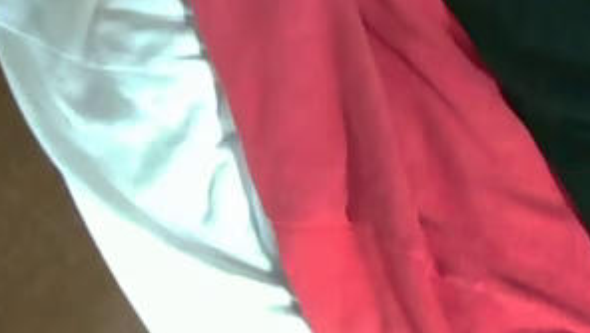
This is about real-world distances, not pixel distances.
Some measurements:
line length the spot at pixel (589, 154) to the spot at pixel (413, 332): 0.083 m
spatial distance the spot at pixel (38, 108) to the spot at pixel (184, 110): 0.053 m
larger camera distance the spot at pixel (58, 270) or the spot at pixel (218, 12): the spot at pixel (58, 270)
depth reading for the spot at pixel (184, 110): 0.235 m
the spot at pixel (433, 44) distance from viewpoint: 0.218 m
the spot at pixel (413, 332) distance from lens: 0.224 m
camera range to the spot at pixel (589, 154): 0.213 m
